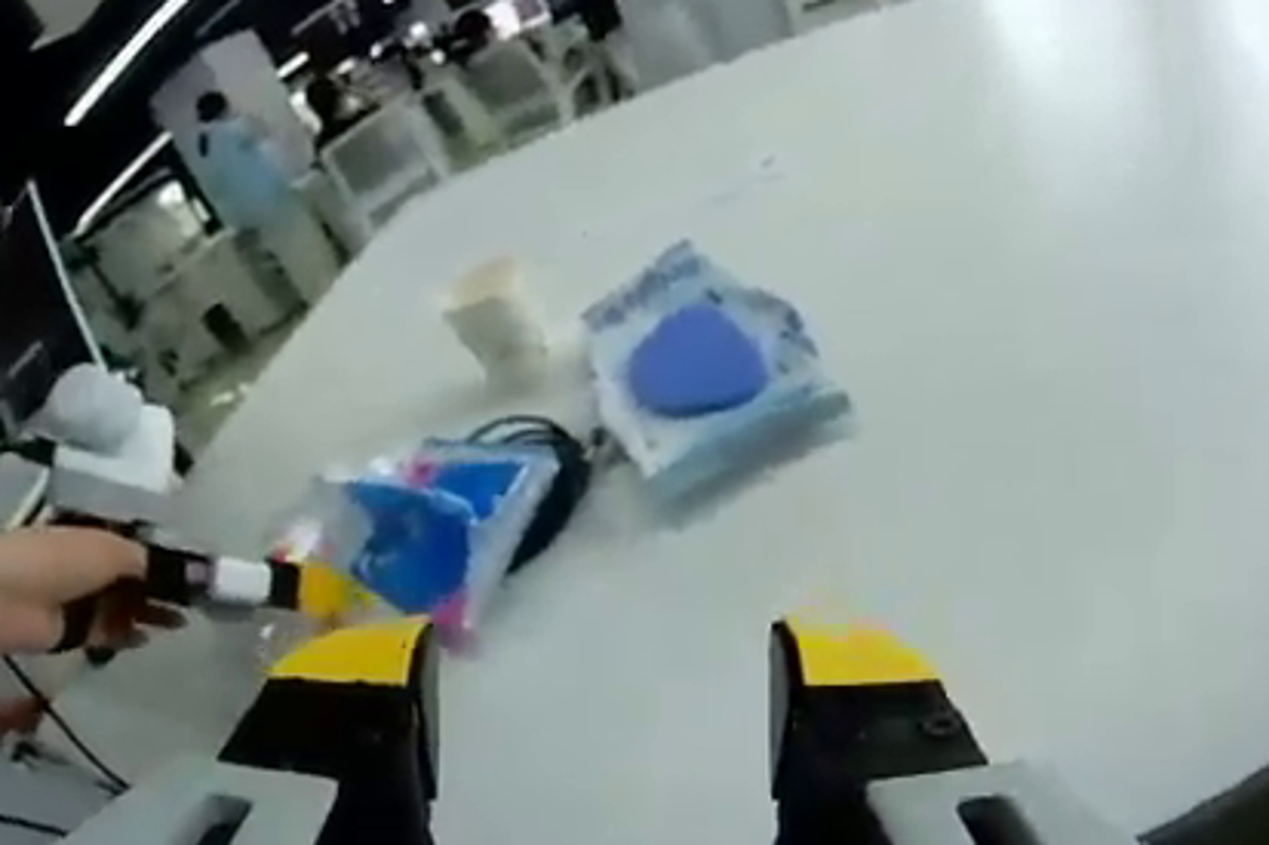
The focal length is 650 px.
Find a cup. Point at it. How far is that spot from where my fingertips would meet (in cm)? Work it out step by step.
Where the fingertips would meet: pixel (646, 596), depth ≈ 12.8 cm
Cup: pixel (496, 321), depth ≈ 43.8 cm
Forward = object depth − fingertip depth = 43.8 − 12.8 = 31.0 cm
Right of the fingertips ≈ -7.6 cm
Down from the fingertips ≈ -6.2 cm
Total distance = √(forward² + right² + down²) = √(31.0² + (-7.6)² + (-6.2)²) = 32.5 cm
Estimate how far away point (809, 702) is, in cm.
7.6
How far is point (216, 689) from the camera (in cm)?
33.0
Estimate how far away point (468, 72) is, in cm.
292.3
